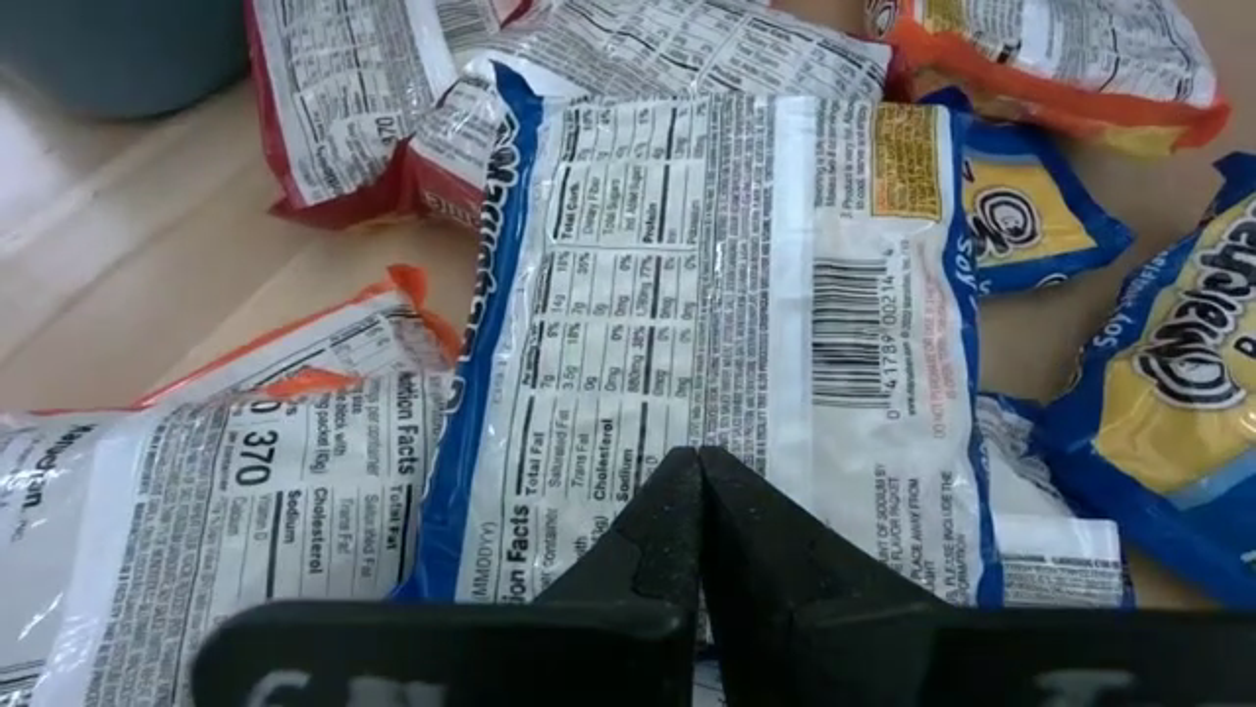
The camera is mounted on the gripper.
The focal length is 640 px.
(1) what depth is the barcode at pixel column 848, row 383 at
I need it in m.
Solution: 0.13 m from the camera.
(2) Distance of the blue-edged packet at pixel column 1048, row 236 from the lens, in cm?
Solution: Maybe 20 cm.
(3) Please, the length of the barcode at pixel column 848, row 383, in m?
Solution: I make the barcode at pixel column 848, row 383 about 0.03 m.
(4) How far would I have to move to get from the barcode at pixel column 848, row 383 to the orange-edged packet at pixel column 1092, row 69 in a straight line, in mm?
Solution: Close to 165 mm.
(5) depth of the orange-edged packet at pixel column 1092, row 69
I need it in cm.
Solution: 20 cm from the camera.
